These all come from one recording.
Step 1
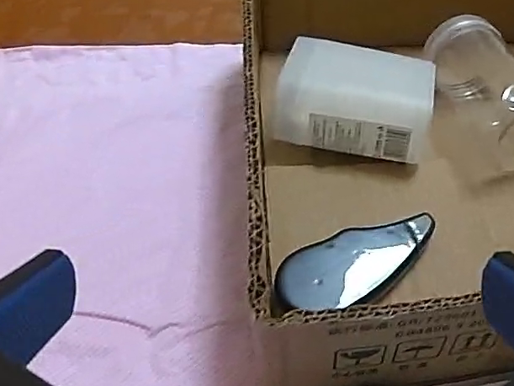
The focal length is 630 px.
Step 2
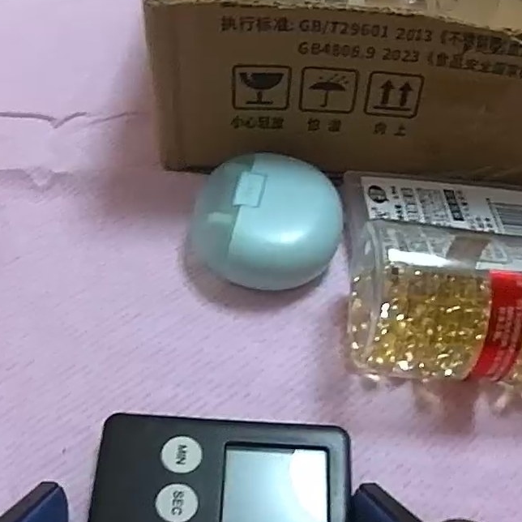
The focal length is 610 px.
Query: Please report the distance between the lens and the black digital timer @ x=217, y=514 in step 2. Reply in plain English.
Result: Relative to the camera, the black digital timer @ x=217, y=514 in step 2 sits at a depth of 0.147m.
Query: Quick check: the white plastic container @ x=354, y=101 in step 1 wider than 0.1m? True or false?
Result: false
